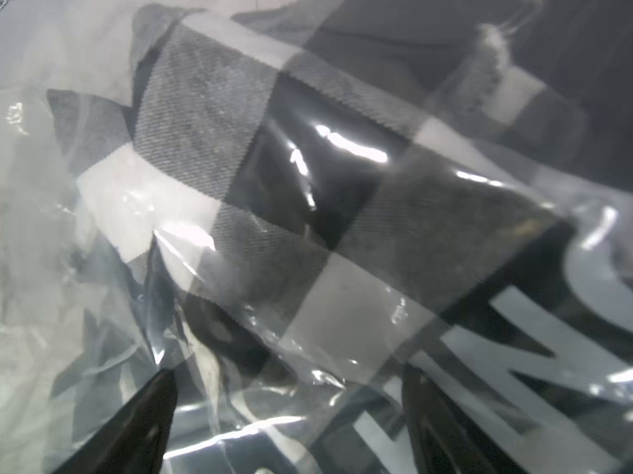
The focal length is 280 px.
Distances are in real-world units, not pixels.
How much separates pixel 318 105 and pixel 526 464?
0.133 m

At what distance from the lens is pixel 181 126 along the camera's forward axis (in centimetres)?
8.8

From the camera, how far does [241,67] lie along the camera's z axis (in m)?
0.083

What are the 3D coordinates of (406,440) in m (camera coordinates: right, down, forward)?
(0.036, 0.077, 0.121)

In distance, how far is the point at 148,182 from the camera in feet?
0.315

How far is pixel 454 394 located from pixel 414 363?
1.7 cm

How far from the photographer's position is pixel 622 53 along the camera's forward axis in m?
0.120

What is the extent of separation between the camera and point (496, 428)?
0.111 meters

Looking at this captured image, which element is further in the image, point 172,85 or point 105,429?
point 172,85

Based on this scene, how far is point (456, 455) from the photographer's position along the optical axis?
2.89 inches

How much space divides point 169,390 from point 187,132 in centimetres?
8.0

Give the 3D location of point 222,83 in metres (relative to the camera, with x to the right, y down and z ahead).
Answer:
(-0.030, -0.045, 0.085)

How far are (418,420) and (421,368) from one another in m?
0.025

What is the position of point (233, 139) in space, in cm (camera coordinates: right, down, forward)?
(-2.7, -2.9, 8.8)

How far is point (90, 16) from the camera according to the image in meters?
0.299

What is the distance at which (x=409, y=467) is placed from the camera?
0.124 meters

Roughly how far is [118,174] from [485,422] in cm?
16.0

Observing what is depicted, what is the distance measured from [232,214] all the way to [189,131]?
0.029 m

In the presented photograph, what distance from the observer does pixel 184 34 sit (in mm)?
84

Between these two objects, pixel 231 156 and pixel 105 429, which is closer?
pixel 105 429
